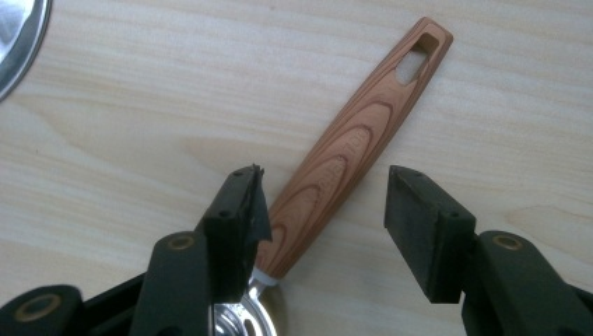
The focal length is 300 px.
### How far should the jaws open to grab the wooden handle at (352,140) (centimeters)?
2.5 centimeters

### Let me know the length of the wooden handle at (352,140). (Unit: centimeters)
12.6 centimeters

